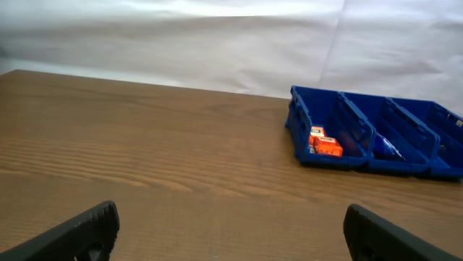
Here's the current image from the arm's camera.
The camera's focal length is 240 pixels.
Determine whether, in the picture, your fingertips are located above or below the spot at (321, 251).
In the picture, the fingertips are above the spot at (321, 251).
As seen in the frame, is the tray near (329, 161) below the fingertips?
No.
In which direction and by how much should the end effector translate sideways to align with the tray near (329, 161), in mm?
Close to 146 millimetres right.
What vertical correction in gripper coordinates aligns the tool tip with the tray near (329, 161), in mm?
You'd move 133 millimetres down.
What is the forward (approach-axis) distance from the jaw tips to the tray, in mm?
247 millimetres forward.
